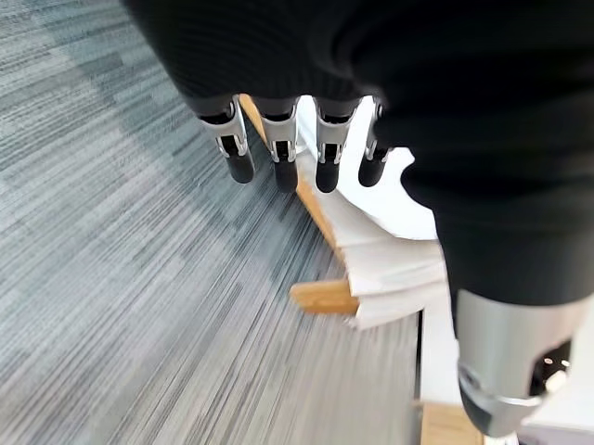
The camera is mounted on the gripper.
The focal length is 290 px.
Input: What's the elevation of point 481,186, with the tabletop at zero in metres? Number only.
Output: 0.569
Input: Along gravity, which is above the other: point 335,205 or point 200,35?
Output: point 200,35
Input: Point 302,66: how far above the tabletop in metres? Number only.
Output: 0.539
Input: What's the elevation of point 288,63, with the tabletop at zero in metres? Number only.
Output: 0.536
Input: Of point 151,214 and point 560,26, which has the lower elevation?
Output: point 151,214
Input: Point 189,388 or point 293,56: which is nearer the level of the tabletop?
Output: point 189,388
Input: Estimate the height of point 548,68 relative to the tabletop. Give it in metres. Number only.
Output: 0.580
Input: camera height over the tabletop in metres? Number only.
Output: 0.577
